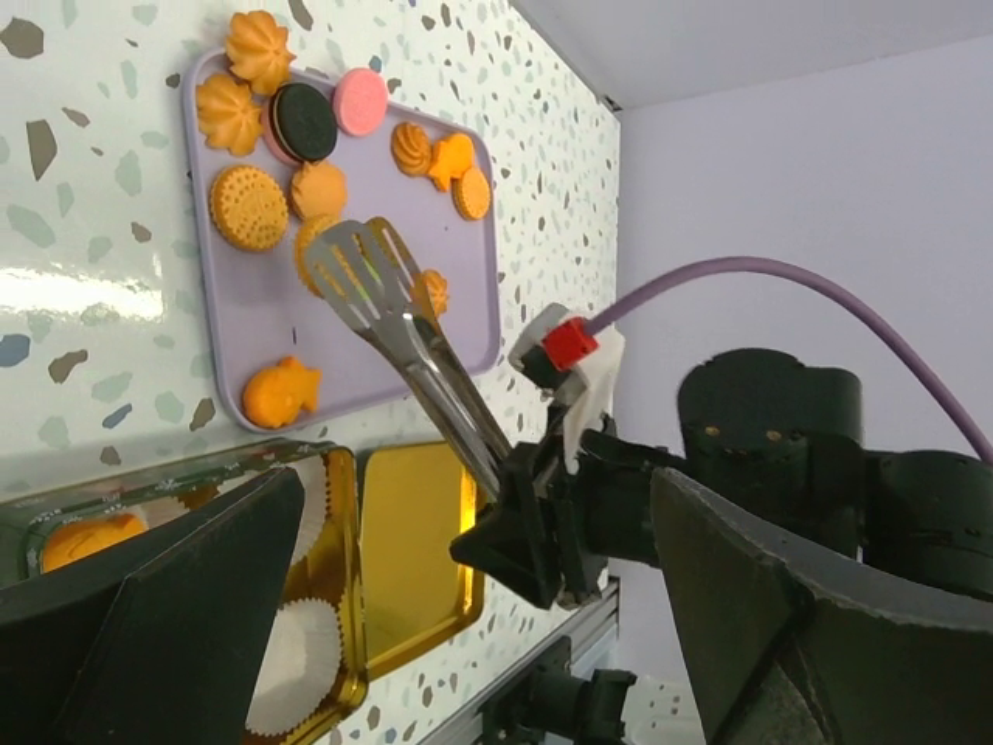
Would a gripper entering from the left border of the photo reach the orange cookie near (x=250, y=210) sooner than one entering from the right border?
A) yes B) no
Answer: A
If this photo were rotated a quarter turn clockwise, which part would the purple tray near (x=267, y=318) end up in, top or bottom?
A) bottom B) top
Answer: B
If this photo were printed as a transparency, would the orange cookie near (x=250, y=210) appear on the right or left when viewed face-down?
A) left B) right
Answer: B
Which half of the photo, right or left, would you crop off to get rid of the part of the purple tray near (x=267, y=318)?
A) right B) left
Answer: B
